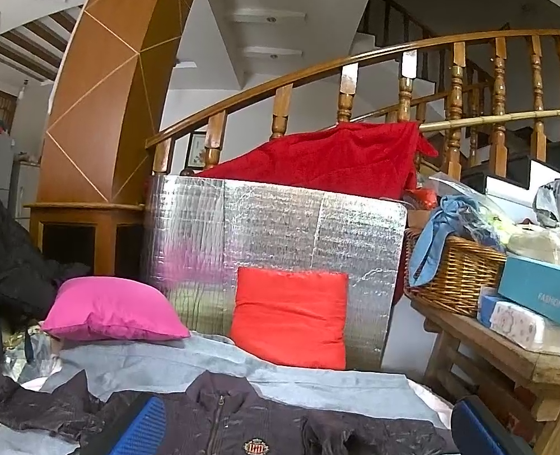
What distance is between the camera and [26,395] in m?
0.559

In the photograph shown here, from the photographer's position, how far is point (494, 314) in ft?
2.335

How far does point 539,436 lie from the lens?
550mm

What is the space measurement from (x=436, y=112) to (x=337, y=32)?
1.389 metres

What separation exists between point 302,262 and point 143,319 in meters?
0.660

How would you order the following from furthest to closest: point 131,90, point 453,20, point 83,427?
point 453,20
point 131,90
point 83,427

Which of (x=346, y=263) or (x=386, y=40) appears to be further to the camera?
(x=386, y=40)

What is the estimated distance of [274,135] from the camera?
4.488 feet

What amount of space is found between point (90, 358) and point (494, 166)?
1732 mm

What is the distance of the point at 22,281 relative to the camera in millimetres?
709

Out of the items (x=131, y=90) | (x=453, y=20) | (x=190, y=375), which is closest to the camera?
(x=190, y=375)

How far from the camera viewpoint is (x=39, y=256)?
33.08 inches

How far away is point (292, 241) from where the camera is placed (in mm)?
1300

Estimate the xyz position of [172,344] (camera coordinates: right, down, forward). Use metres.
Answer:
(-0.301, 0.312, 0.879)

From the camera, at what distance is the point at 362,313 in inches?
50.09

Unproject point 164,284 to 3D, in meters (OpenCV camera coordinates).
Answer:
(-0.468, 0.214, 1.320)

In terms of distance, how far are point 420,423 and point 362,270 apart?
70.6 cm

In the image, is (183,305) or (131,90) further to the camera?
(183,305)

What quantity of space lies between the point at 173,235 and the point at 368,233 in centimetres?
74.9

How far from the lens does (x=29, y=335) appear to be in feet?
2.416

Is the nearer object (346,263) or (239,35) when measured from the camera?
(346,263)

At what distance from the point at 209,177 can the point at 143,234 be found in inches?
13.70

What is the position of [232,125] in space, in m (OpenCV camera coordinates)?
(-0.664, -1.439, 4.648)
